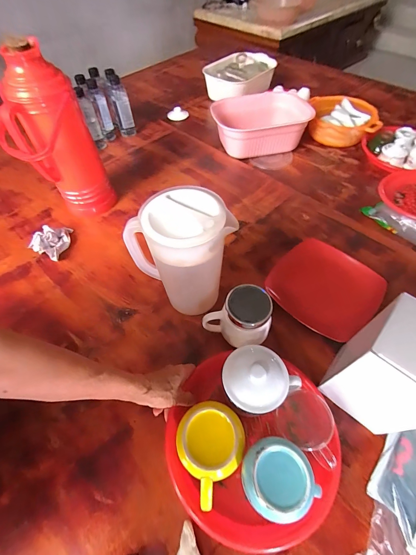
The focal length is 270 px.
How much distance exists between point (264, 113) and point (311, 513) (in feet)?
3.602

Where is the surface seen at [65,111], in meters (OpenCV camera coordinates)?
(-0.292, -0.339, 0.549)

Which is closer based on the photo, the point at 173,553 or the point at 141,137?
the point at 173,553

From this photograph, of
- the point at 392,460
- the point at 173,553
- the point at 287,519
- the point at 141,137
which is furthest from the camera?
the point at 141,137

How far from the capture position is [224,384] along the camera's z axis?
382 mm

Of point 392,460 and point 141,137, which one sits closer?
point 392,460

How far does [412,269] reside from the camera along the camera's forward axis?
612mm

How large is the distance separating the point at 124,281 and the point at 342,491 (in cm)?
53.3

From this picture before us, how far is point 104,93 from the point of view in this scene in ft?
2.882

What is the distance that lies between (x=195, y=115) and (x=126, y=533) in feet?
4.013

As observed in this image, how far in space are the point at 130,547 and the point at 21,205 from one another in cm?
83.8

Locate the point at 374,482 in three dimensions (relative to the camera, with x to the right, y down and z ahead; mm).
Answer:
(241, 298, 390)

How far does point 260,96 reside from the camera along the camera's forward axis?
0.941 m

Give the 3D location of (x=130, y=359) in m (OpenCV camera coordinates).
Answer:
(-0.146, 0.155, 0.505)

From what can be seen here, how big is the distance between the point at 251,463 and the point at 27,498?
1.120ft

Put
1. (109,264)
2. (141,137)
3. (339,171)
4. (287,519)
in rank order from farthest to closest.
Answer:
(141,137) → (339,171) → (109,264) → (287,519)

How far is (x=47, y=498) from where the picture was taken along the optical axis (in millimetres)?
393

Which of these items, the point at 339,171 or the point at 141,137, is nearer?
the point at 339,171

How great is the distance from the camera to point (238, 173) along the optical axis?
33.32 inches

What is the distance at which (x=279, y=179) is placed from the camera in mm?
806

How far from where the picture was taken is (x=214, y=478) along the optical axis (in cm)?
34.6

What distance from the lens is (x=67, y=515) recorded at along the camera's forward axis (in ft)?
1.259

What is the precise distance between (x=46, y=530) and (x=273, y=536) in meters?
0.313
